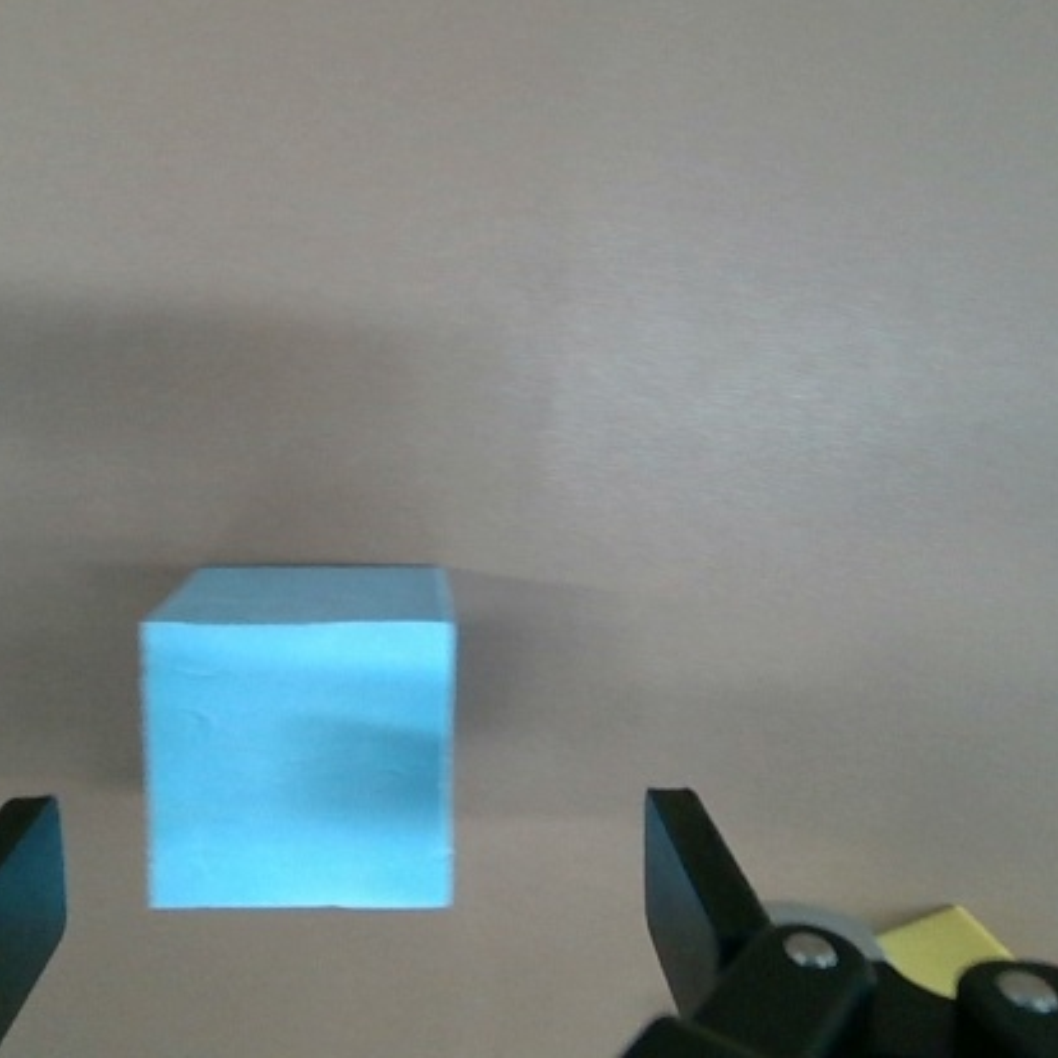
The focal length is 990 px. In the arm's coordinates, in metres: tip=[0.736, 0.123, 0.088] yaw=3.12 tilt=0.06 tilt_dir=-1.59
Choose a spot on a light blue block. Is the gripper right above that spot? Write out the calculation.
Light blue block: pixel (297, 681)
Going straight down, the gripper lands at: (363, 739)
Offset right in the image ≈ -0.013 m
Offset up in the image ≈ 0.012 m
Image right, in the arm's axes = (cos(yaw), sin(yaw)) = (cos(3.12), sin(3.12)) = (-1.000, 0.022)
Image up, in the arm's axes = (-sin(yaw), cos(yaw)) = (-0.022, -1.000)
Move = offset right · image right + offset up · image up = -0.013 · (-1.000, 0.022) + 0.012 · (-0.022, -1.000) = (0.013, -0.012) m
Goal = tip + move = (0.736, 0.123) + (0.013, -0.012) = (0.749, 0.111) m
Length of the move = √(0.013² + (-0.012)²) = 0.018 m
Lined up (within 0.02 m)? 0.018 < 0.02, so yes
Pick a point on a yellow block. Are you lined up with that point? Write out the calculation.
Yellow block: pixel (931, 949)
Going straight down, the gripper lands at: (363, 739)
Offset right in the image ≈ 0.142 m
Offset up in the image ≈ -0.075 m
Image right, in the arm's axes = (cos(yaw), sin(yaw)) = (cos(3.12), sin(3.12)) = (-1.000, 0.022)
Image up, in the arm's axes = (-sin(yaw), cos(yaw)) = (-0.022, -1.000)
Move = offset right · image right + offset up · image up = 0.142 · (-1.000, 0.022) + (-0.075) · (-0.022, -1.000) = (-0.140, 0.078) m
Goal = tip + move = (0.736, 0.123) + (-0.140, 0.078) = (0.596, 0.201) m
Length of the move = √((-0.140)² + 0.078²) = 0.160 m
Lined up (within 0.02 m)? 0.160 ≥ 0.02, so no
